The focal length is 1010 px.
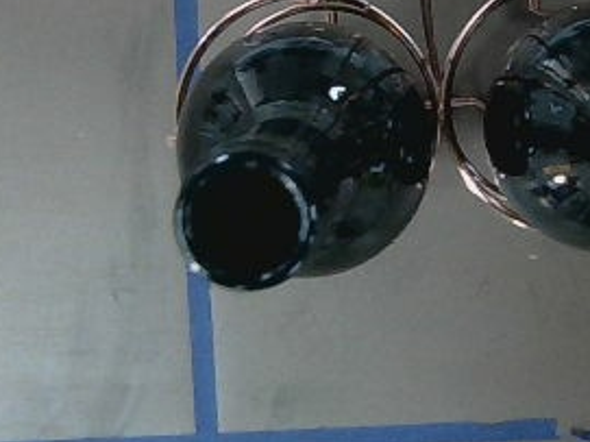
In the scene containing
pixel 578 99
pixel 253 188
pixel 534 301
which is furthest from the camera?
pixel 534 301

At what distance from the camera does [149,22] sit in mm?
441

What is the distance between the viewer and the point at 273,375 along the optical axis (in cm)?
45.5

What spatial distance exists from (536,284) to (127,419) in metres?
0.189

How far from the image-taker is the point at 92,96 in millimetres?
449

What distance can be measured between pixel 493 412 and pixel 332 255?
0.666 feet

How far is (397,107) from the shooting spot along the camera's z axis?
264 mm

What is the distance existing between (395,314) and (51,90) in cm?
17.7

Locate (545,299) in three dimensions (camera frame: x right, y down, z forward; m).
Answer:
(0.109, 0.035, 0.434)

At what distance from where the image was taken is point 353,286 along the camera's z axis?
0.445 m

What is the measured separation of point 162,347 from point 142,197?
2.62 inches

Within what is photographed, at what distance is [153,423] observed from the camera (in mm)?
465

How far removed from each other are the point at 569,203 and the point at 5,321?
289mm

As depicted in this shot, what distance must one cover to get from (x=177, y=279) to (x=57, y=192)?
0.064 metres

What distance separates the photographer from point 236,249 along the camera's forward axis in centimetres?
18.8

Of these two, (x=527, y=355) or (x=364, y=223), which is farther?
(x=527, y=355)

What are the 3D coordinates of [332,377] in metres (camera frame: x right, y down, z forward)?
(0.017, 0.069, 0.452)

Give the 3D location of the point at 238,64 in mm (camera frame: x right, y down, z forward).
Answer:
(-15, -41, 268)

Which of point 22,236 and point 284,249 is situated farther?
point 22,236

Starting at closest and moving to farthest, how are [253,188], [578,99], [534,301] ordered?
[253,188] < [578,99] < [534,301]

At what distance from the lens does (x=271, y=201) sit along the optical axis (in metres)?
0.186

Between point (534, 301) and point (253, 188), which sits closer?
point (253, 188)

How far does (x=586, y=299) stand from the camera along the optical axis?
0.431 meters
